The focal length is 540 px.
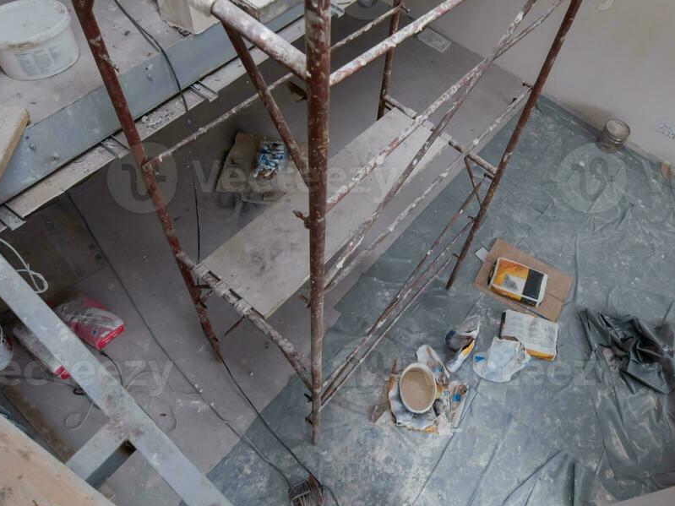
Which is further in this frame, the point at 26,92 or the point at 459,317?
the point at 459,317

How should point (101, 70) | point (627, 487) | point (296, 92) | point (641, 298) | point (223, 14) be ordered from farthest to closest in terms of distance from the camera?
point (296, 92), point (641, 298), point (627, 487), point (101, 70), point (223, 14)

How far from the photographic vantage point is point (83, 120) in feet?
9.40

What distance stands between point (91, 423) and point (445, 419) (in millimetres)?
2252

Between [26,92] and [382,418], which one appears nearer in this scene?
[26,92]

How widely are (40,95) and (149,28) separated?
0.68 m

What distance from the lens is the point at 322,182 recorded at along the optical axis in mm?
1658

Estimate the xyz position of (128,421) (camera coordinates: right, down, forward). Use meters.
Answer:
(-0.70, 0.58, 2.10)

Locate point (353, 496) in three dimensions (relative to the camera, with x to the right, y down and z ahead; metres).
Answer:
(0.14, 1.50, 3.56)

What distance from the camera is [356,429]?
377 cm

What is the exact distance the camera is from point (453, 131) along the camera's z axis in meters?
5.18

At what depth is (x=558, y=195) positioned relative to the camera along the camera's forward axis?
4831 mm

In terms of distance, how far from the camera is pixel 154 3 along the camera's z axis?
3.33 metres

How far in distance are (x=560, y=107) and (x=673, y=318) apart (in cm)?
245

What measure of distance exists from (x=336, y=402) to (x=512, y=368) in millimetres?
1283

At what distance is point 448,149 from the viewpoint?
4764 mm

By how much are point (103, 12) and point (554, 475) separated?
13.2 ft

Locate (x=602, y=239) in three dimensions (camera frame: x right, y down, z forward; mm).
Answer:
(2405, -118, 4589)

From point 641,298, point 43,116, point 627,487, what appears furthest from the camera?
point 641,298

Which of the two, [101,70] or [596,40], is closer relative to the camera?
[101,70]

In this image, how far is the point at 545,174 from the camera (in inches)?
195

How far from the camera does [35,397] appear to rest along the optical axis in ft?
12.6

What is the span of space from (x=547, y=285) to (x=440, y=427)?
147 centimetres
